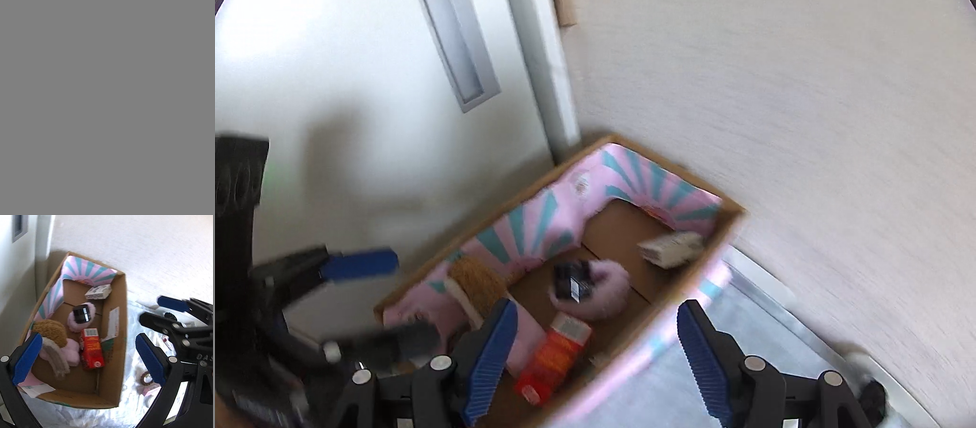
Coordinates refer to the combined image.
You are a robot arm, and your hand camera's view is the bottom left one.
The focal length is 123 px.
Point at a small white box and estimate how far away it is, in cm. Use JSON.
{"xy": [98, 291], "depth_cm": 34.5}
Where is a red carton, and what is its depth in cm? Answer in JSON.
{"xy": [92, 350], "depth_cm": 24.9}
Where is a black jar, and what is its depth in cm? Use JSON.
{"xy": [81, 314], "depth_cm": 27.1}
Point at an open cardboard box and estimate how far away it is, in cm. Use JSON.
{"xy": [125, 329], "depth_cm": 23.9}
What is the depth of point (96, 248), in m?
0.28
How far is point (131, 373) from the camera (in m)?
0.30
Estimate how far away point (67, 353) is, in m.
0.24
